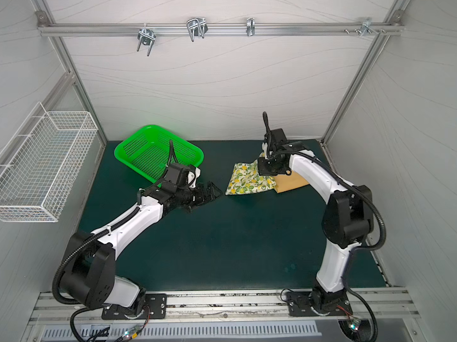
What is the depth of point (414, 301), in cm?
76.9
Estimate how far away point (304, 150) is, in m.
0.67
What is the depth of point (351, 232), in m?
0.52
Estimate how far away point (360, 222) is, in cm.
53.1
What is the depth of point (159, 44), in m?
0.87
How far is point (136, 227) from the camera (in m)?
0.52
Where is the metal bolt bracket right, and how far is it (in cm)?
(367, 26), 78.5 cm
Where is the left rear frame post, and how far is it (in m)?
(62, 52), 0.875 m
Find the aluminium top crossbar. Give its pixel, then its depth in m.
(353, 27), 0.818 m
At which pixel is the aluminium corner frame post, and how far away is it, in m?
(396, 20), 0.798 m
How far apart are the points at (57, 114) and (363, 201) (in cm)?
92.2
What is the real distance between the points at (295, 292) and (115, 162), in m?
0.87
